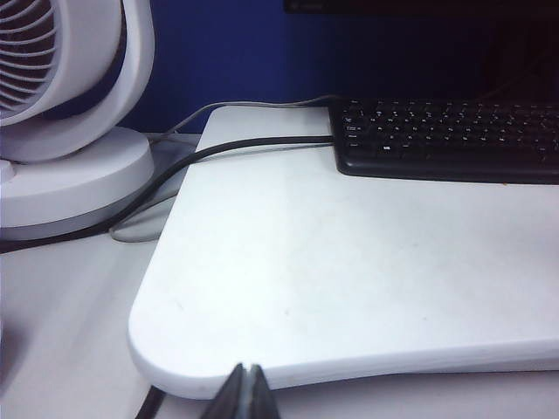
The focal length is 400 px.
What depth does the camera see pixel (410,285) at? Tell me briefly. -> 258 millimetres, roughly.
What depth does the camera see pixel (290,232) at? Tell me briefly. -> 305 millimetres, roughly.
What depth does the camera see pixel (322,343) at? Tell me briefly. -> 215 millimetres, roughly.
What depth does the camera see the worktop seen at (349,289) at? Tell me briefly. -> 252 millimetres, roughly.
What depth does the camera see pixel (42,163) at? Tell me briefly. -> 398 millimetres, roughly.
